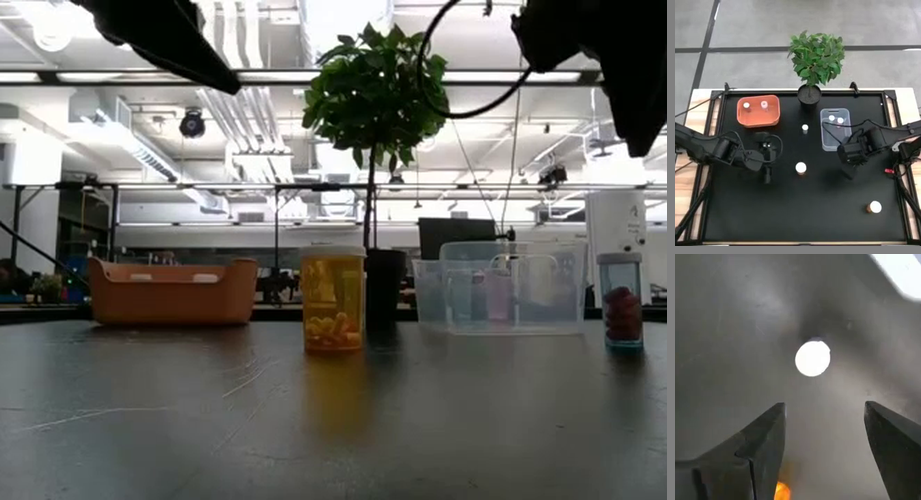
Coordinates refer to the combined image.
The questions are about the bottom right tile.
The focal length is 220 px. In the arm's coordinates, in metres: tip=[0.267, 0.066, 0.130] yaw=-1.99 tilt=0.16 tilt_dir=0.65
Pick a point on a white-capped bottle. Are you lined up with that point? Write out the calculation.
White-capped bottle: at (813, 357)
Where the gripper would land: (837, 356)
Gap right in the picture ≈ -0.018 m
Gap up in the picture ≈ 0.012 m
Picture right, in the arm's axes = (cos(yaw), sin(yaw)) = (cos(-1.99), sin(-1.99)) = (-0.407, -0.913)
Picture up, in the arm's axes = (-sin(yaw), cos(yaw)) = (0.913, -0.407)
Move = gap right * picture right + gap up * picture up = -0.018 * (-0.407, -0.913) + 0.012 * (0.913, -0.407) = (0.018, 0.012) m
New position = tip + move = (0.267, 0.066) + (0.018, 0.012) = (0.285, 0.078) m
Length of the move = sqrt(0.018^2 + 0.012^2) = 0.022 m
Lined up (within 0.02 m)? 0.022 >= 0.02, so no
